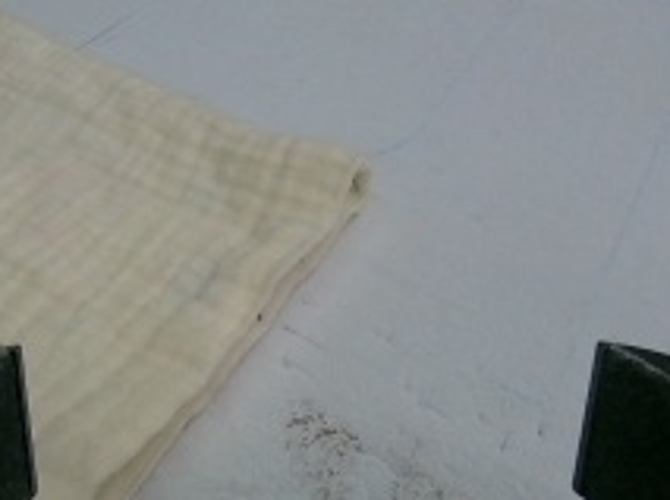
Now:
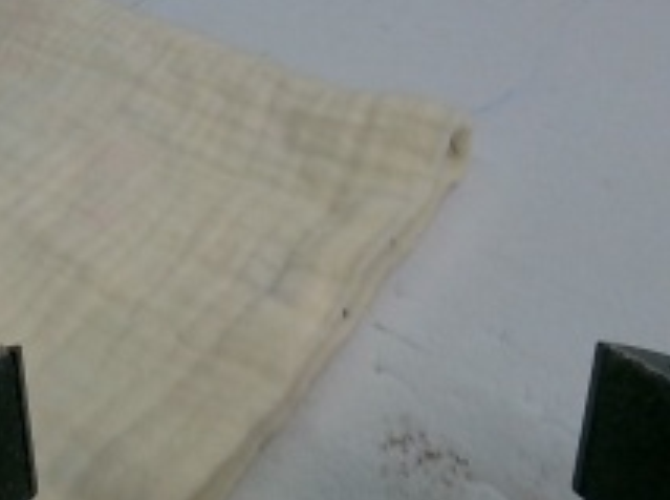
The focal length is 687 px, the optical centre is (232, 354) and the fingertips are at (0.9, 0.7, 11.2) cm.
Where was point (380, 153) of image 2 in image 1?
[294, 188]
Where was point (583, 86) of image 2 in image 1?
[464, 138]
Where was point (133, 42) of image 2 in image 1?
[82, 82]
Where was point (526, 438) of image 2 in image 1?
[405, 419]
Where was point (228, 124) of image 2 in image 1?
[165, 158]
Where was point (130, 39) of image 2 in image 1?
[79, 79]
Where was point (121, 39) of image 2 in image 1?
[70, 78]
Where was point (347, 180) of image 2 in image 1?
[266, 209]
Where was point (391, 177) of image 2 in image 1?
[303, 208]
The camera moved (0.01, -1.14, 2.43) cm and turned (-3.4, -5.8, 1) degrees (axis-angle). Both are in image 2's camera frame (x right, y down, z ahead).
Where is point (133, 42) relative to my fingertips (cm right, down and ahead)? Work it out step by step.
In image 1: (82, 82)
Lens distortion: small, but the point shifts too little to triangulate reliably
Depth by eye ≈ 20.2 cm
Right of the camera = (x − centre x) × depth ÷ focal length = (133 − 232) × 20.2 ÷ 687 = -2.9 cm
Down from the camera = (y − centre y) × depth ÷ focal length = (42 − 354) × 20.2 ÷ 687 = -9.2 cm
Offset = (right, down, depth) − fingertips = (-2.9, -9.2, 20.2) − (0.9, 0.7, 11.2) = (-3.8, -9.9, 9.0) cm
Between the fingers? no
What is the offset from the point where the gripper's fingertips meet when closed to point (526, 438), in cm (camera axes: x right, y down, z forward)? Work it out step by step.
In image 1: (405, 419)
Lens distortion: small
Without the rotation = (405, 419) rotated by (3.4, 5.8, -1) degrees = (481, 376)
Disparity in y = 376 − 438 = -62 px
Pixels from centre = 376 − 354 = 22 px
Depth = (focal length × move down − pixels from centre × move ahead) ÷ disparity = (687 × (-1.14) − 22 × 2.43) ÷ (-62) = (-783.18 − 53.46) ÷ (-62) = -836.64 ÷ (-62) = 13.5 cm
Right of the camera = (x − centre x) × depth ÷ focal length = (526 − 232) × 13.5 ÷ 687 = 5.8 cm
Down from the camera = (y − centre y) × depth ÷ focal length = (438 − 354) × 13.5 ÷ 687 = 1.7 cm
Offset = (right, down, depth) − fingertips = (5.8, 1.7, 13.5) − (0.9, 0.7, 11.2) = (4.9, 1.0, 2.3) cm
Between the fingers? no
